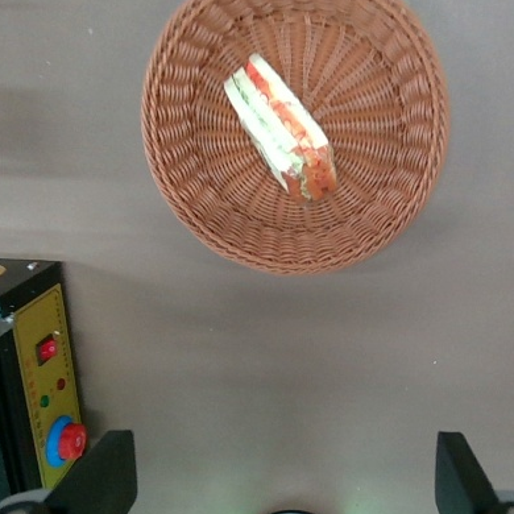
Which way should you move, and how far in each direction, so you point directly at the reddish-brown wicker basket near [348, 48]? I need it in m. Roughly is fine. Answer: 0.03 right; 0.22 up
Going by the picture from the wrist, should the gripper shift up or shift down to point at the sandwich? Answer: up
